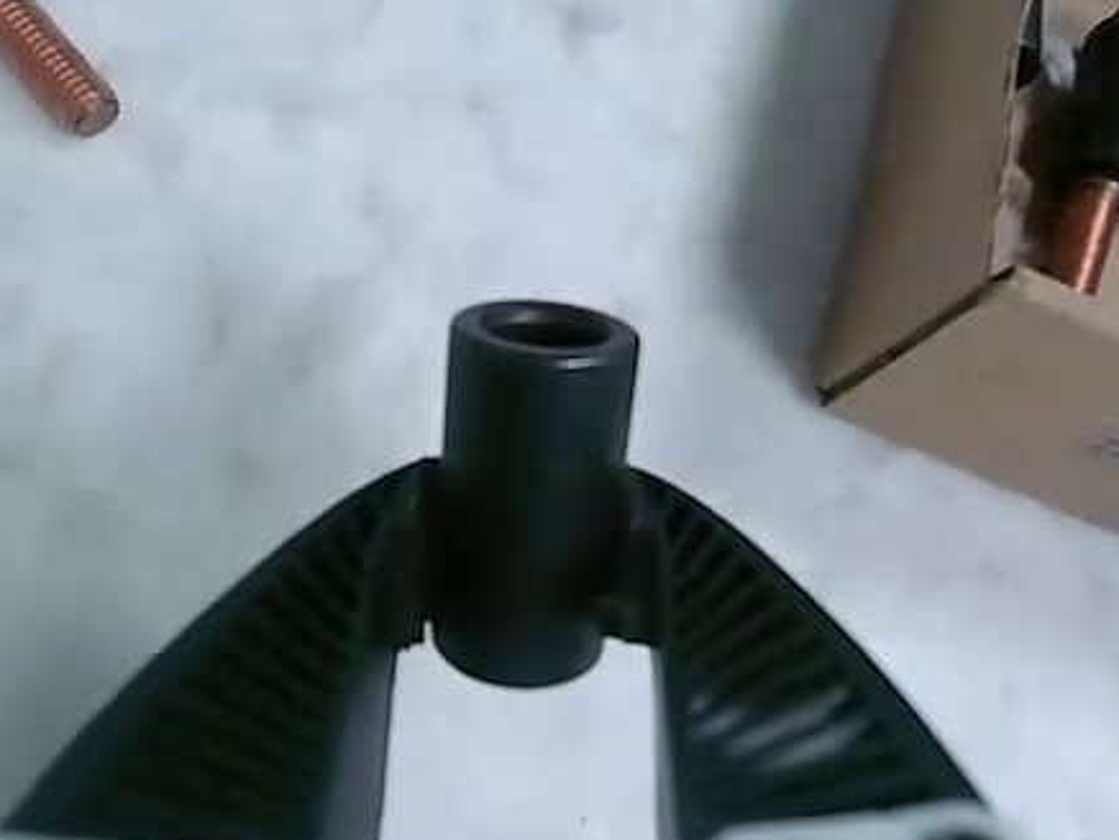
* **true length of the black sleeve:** 4.1 cm.
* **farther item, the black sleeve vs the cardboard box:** The cardboard box.
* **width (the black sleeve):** 1.9 cm.
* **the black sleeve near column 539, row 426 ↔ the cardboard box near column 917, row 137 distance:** 11.0 cm.
